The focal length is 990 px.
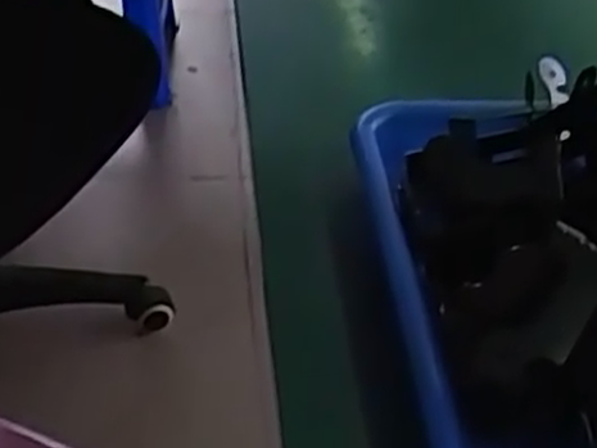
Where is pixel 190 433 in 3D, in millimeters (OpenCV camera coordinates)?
(-153, 298, 1445)

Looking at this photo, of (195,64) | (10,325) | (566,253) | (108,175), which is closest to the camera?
(566,253)

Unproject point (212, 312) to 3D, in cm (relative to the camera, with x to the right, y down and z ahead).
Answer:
(-12.0, 12.4, 141.0)

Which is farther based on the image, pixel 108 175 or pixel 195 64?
pixel 195 64

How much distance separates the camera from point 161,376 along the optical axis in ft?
4.697

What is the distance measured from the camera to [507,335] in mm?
321

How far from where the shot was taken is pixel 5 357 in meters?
1.388

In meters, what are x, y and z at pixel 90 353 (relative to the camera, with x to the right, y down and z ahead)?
(-0.288, 0.179, 1.404)

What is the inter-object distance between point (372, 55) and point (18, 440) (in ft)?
1.265

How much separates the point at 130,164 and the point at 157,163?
0.161 feet

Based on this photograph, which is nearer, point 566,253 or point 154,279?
point 566,253

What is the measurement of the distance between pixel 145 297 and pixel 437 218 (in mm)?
1042

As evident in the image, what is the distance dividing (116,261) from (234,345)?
0.666 ft

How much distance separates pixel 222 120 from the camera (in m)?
1.903

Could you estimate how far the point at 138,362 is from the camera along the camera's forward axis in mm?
1426

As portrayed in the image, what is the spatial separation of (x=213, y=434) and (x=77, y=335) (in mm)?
240

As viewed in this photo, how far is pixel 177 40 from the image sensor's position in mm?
2104

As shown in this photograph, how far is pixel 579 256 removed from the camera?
1.029 ft

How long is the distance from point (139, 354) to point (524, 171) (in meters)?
1.104

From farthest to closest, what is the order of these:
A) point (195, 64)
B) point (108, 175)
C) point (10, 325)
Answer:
point (195, 64) > point (108, 175) > point (10, 325)

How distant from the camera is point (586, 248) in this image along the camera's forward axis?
1.025 ft

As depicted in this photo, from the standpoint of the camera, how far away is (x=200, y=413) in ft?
4.729

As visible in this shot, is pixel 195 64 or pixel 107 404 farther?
pixel 195 64
